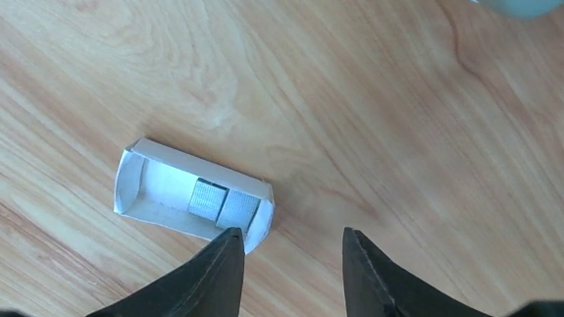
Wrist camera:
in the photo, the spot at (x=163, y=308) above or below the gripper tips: Below.
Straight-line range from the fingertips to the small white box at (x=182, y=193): 0.047 m.
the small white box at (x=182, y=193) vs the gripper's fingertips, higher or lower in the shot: Higher.
